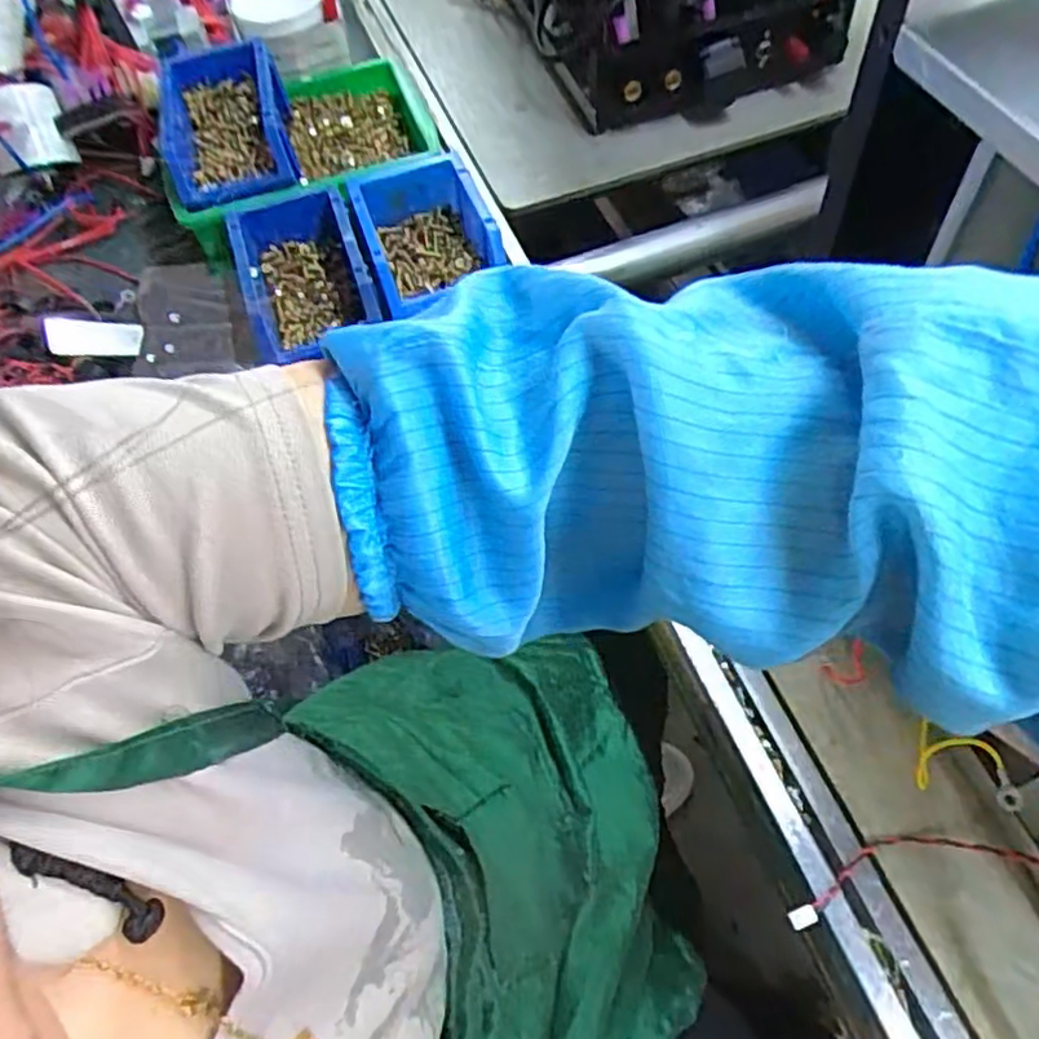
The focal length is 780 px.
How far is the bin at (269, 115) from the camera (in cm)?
72.3
